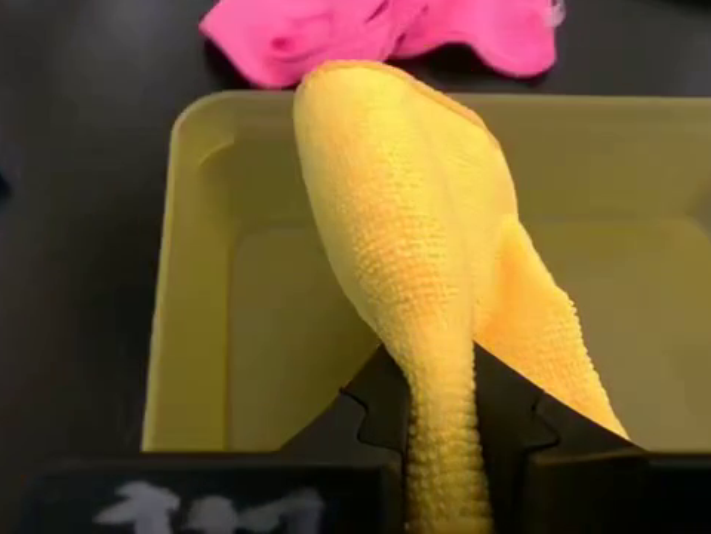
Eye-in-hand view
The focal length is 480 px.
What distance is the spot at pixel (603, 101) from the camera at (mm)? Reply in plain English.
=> The distance between the lens and the spot at pixel (603, 101) is 180 mm.
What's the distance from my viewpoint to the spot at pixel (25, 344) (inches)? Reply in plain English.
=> The spot at pixel (25, 344) has a depth from the camera of 7.3 in.
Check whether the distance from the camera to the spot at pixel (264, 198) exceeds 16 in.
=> No.
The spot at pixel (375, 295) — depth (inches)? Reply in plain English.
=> In this image, the depth of the spot at pixel (375, 295) is roughly 3.5 in.
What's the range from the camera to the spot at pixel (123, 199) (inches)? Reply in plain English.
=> From the viewpoint of this photo, the spot at pixel (123, 199) is 8.7 in away.
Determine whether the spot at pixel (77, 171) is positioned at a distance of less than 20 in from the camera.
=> Yes.
